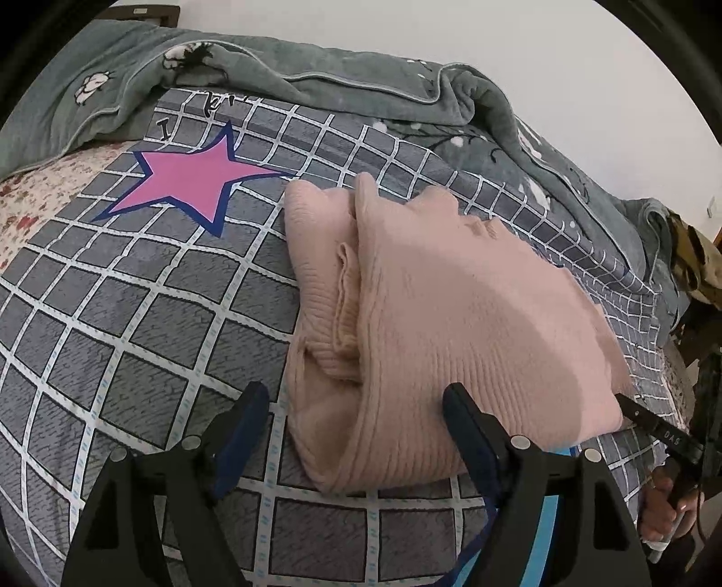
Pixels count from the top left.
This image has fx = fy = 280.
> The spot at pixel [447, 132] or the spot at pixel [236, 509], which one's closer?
the spot at pixel [236, 509]
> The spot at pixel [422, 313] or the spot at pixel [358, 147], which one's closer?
the spot at pixel [422, 313]
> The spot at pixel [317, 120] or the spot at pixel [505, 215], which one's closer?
the spot at pixel [317, 120]
